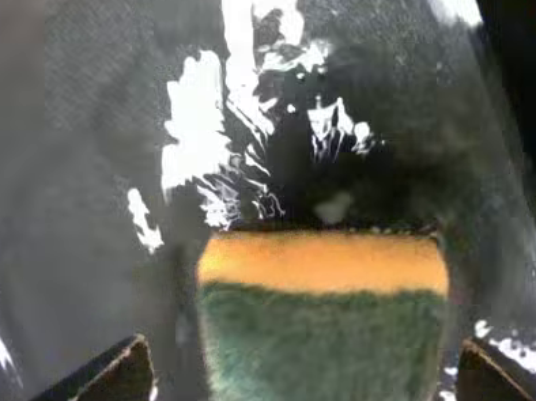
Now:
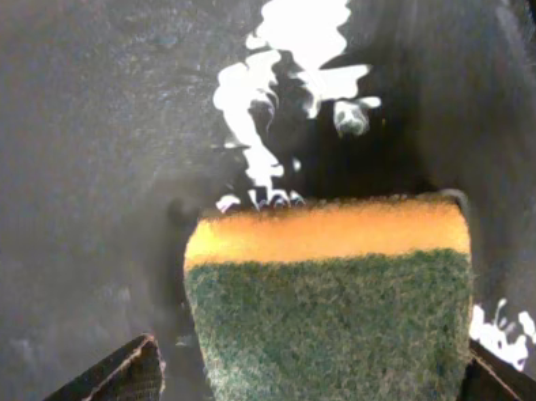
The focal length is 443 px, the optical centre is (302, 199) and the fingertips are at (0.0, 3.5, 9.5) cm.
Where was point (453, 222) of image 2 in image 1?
[434, 264]
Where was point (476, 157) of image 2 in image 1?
[455, 200]
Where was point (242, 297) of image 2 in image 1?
[247, 317]
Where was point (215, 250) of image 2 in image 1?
[225, 270]
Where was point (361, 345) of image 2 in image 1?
[347, 373]
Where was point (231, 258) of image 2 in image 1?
[239, 280]
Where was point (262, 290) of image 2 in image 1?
[265, 314]
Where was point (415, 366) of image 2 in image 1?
[392, 392]
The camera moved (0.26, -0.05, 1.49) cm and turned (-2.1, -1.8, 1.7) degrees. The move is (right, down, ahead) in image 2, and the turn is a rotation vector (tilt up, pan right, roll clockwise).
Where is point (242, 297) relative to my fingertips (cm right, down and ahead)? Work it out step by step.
Same point in image 1: (247, 317)
Lens distortion: small
With the camera's turn undone = (247, 317) rotated by (2.1, 1.8, -1.7) degrees = (265, 301)
Parallax in x = 265 - 242 = 23 px
Pixels from centre = 265 - 302 = -37 px
Depth = (focal length * move right - pixels from centre * move ahead) / parallax = (443 * 0.26 - (-37) * 1.49) / 23 = (115.18 - (-55.13)) / 23 = 170.31 / 23 = 7.4 cm
Right of the camera = (x - centre x) * depth / focal length = (242 - 302) * 7.4 / 443 = -1.0 cm
Down from the camera = (y - centre y) * depth / focal length = (297 - 199) * 7.4 / 443 = 1.6 cm
Offset = (right, down, depth) - fingertips = (-1.0, 1.6, 7.4) - (0.0, 3.5, 9.5) = (-1.0, -1.9, -2.1) cm
Between the fingers? no
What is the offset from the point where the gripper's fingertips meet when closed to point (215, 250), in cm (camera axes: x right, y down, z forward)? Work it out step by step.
Same point in image 1: (225, 270)
Lens distortion: small
With the camera's turn undone = (225, 270) rotated by (2.1, 1.8, -1.7) degrees = (242, 255)
Parallax in x = 242 - 215 = 27 px
Pixels from centre = 242 - 302 = -60 px
Depth = (focal length * move right - pixels from centre * move ahead) / parallax = (443 * 0.26 - (-60) * 1.49) / 27 = (115.18 - (-89.4)) / 27 = 204.58 / 27 = 7.6 cm
Right of the camera = (x - centre x) * depth / focal length = (215 - 302) * 7.6 / 443 = -1.5 cm
Down from the camera = (y - centre y) * depth / focal length = (250 - 199) * 7.6 / 443 = 0.9 cm
Offset = (right, down, depth) - fingertips = (-1.5, 0.9, 7.6) - (0.0, 3.5, 9.5) = (-1.5, -2.6, -1.9) cm
Between the fingers? no
